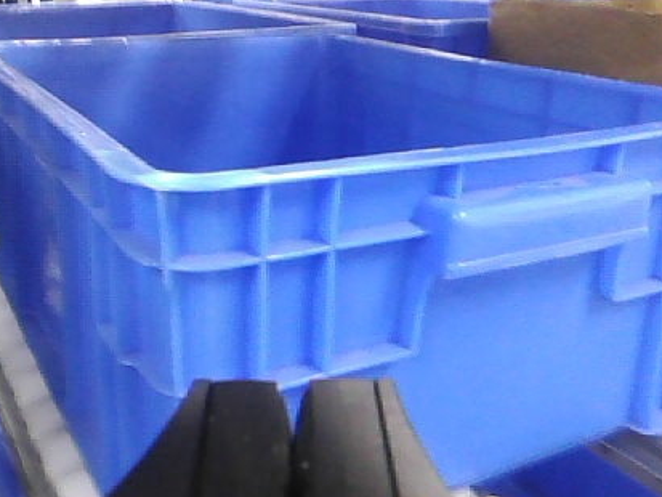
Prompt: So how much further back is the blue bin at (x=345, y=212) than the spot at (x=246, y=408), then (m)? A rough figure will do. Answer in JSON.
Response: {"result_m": 0.18}

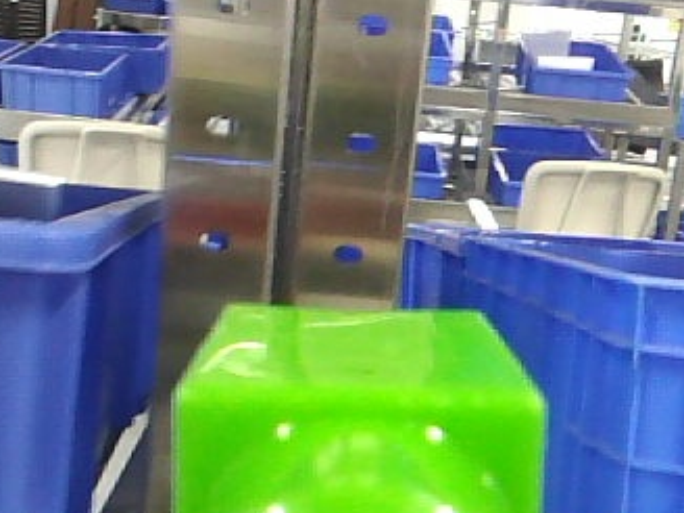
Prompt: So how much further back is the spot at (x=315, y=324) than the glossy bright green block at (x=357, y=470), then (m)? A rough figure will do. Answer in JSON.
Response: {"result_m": 0.03}

